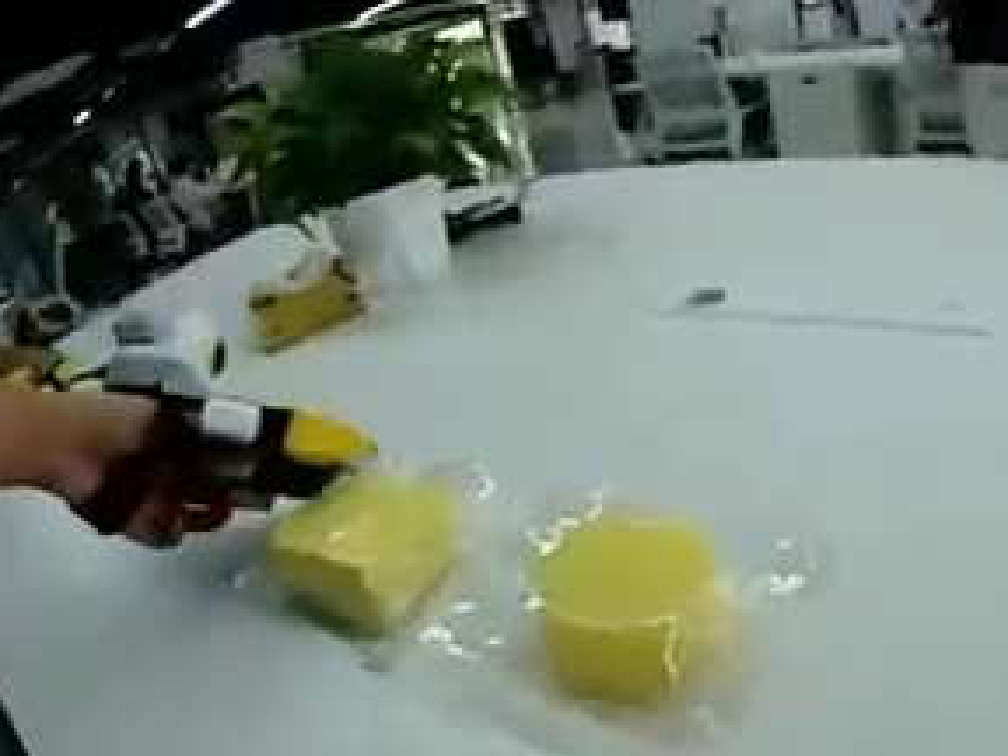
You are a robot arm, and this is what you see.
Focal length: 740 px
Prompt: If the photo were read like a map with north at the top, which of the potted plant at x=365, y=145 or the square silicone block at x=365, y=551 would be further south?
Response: the square silicone block

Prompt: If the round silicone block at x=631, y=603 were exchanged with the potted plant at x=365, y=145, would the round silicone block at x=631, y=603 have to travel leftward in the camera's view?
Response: yes

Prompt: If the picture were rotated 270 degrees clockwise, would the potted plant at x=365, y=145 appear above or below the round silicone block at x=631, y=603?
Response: below

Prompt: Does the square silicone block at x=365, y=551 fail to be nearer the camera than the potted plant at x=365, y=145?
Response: no

